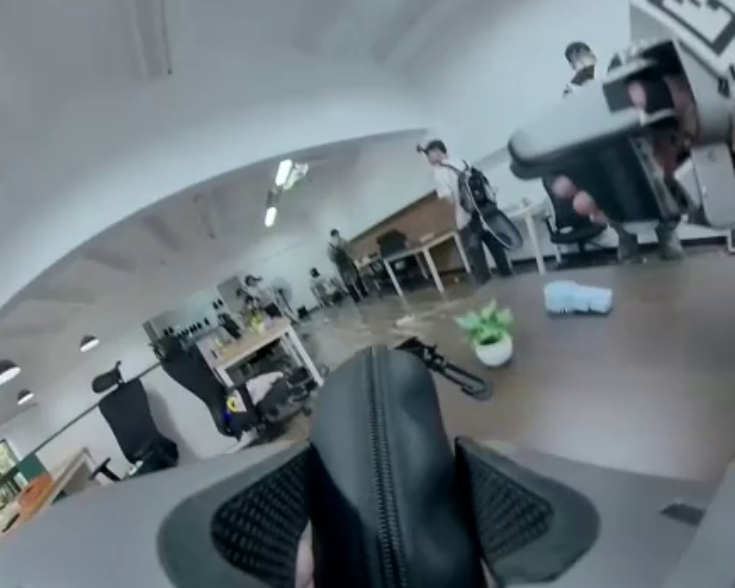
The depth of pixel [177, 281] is 4.37m.
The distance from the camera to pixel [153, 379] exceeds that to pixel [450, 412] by 1.22m.
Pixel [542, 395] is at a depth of 0.29m.
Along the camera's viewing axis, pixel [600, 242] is 2.10m out.
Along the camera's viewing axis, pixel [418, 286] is 4.75m out.
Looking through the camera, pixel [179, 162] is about 1.79m away.
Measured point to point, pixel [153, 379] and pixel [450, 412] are 2.17m apart.
